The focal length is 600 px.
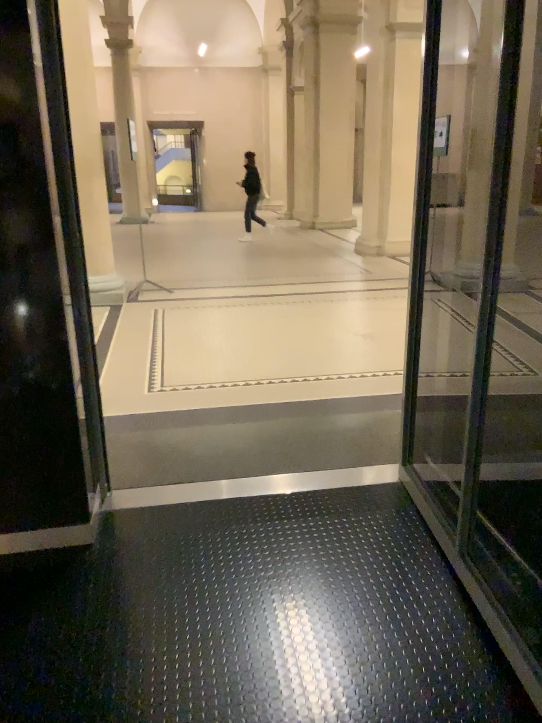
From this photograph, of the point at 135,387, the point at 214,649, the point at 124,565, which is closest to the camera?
the point at 214,649

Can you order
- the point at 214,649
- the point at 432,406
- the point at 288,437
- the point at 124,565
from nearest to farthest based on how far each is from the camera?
the point at 214,649, the point at 124,565, the point at 288,437, the point at 432,406

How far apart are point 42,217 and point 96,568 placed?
1.25m

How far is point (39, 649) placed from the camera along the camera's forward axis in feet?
6.02

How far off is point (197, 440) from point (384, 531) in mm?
1178

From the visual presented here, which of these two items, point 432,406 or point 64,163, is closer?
point 64,163

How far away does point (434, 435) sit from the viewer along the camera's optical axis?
9.98ft

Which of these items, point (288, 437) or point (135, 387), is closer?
point (288, 437)

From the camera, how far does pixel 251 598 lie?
2.03 m

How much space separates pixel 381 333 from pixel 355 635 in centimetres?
327

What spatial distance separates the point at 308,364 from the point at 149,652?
8.74 ft

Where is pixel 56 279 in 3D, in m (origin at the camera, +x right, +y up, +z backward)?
(-0.72, 0.25, -2.03)

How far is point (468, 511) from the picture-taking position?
2199 millimetres

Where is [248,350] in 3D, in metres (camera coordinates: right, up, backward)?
(-0.16, 0.03, -4.59)

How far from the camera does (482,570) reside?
2.04m

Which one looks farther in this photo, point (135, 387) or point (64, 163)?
point (135, 387)

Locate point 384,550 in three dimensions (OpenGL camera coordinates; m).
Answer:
(0.43, -0.74, -2.26)

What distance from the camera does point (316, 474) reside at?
2801mm

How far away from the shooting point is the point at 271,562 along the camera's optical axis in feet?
7.24

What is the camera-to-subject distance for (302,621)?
1.94m

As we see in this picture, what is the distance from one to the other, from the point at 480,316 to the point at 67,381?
1.37 metres

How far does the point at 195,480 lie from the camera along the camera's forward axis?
2.76 meters

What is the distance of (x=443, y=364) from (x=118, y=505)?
257 centimetres
